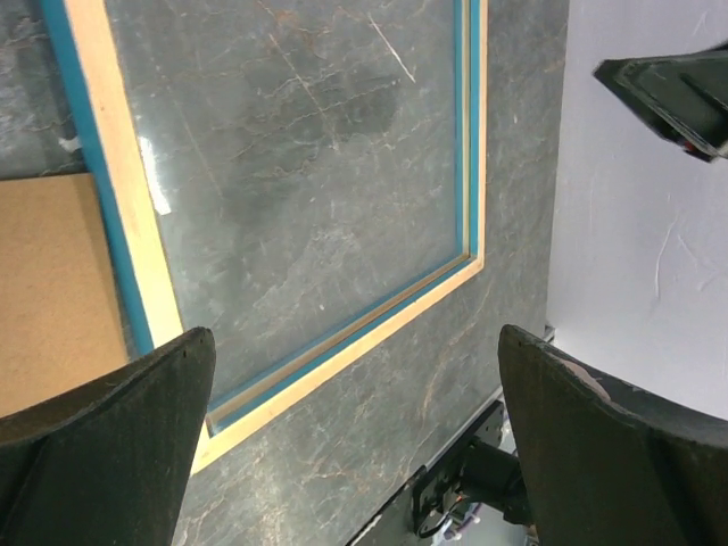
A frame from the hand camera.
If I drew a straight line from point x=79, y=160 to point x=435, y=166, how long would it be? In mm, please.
286 millimetres.
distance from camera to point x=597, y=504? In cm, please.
8.7 centimetres.
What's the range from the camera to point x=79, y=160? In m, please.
0.204 metres.
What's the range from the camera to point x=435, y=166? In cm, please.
42.2 centimetres.
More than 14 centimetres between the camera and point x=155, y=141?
Yes.
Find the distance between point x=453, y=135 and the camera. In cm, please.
43.6 centimetres.
